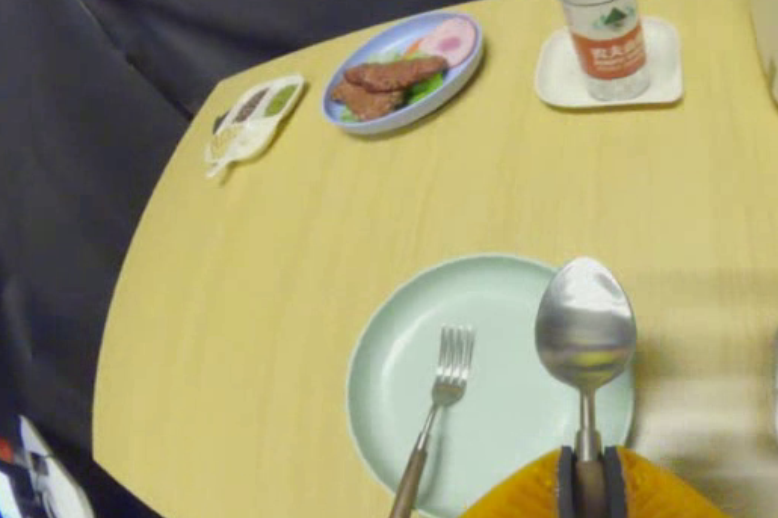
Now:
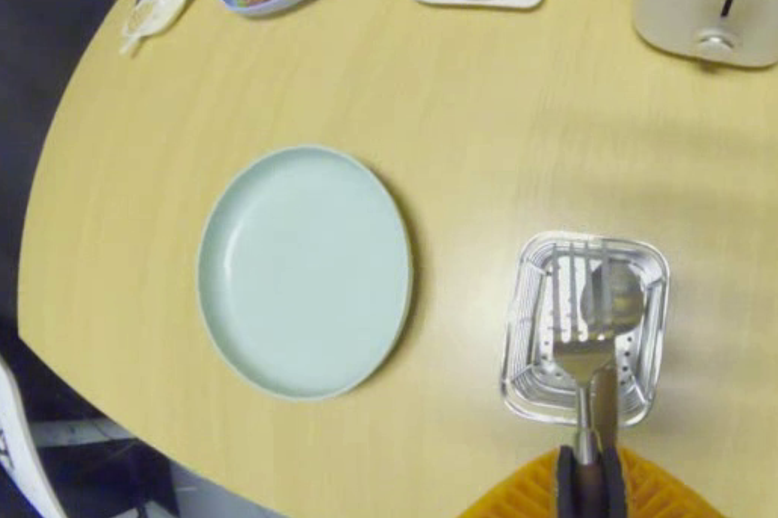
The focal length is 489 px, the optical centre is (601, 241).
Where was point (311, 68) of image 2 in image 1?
[453, 180]
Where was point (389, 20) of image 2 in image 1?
[527, 127]
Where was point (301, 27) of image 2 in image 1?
[430, 141]
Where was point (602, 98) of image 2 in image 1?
[773, 177]
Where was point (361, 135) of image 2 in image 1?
[531, 241]
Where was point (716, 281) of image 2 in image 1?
out of view
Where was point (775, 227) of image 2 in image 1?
out of view
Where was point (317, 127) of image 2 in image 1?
[475, 238]
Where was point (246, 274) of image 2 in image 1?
[408, 399]
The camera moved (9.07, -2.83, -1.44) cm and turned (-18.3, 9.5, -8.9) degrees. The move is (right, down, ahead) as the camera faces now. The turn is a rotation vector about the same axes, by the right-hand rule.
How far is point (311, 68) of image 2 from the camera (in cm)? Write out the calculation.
Match in image 1: (453, 180)
Lens distortion: too large to triangulate
Depth by eye ≈ 36.1 cm
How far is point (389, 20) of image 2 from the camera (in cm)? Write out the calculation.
Match in image 1: (527, 127)
Lens distortion: too large to triangulate
Depth by eye ≈ 37.0 cm
